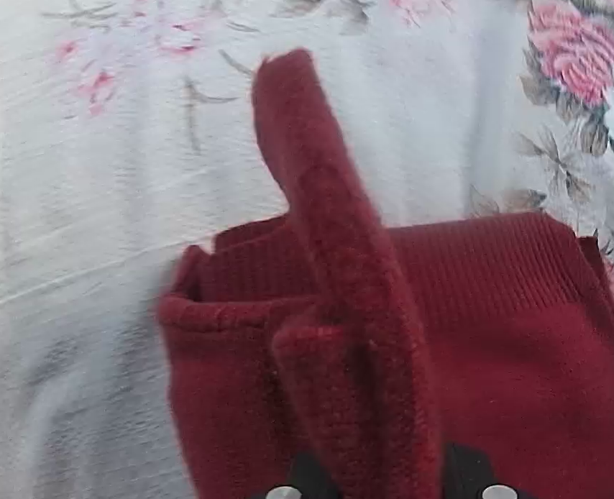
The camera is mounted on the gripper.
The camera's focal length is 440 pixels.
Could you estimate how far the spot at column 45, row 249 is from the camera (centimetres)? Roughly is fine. 27 centimetres.
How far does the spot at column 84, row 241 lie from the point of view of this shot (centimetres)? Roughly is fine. 27 centimetres, roughly.
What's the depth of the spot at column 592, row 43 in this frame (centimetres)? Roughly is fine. I'd say 34 centimetres.
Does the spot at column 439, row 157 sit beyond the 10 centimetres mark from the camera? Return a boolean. True
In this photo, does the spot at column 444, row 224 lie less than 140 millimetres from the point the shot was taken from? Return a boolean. False
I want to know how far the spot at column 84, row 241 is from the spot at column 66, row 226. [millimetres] Around 20 millimetres, point to point.
